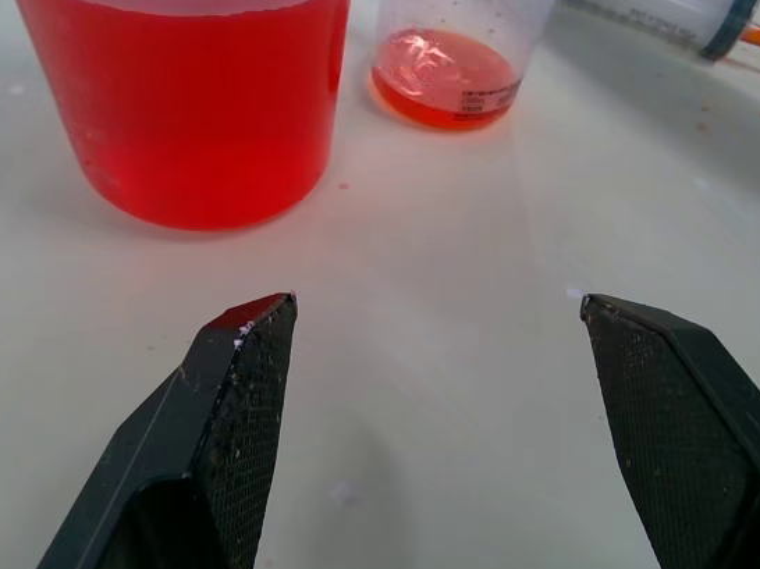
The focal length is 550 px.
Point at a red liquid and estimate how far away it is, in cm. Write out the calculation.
Pixel: (447, 79)
Edges: (377, 57), (511, 102)
Apparent size = sqrt((511 - 377)**2 + (102 - 57)**2) = 141 px
Real size ~ 5.5 cm
Distance = focal length * real size / apparent size = 550 * 5.5 / 141 = 21.5 cm
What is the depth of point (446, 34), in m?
0.199
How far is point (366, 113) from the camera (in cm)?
22.0
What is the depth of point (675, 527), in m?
0.070
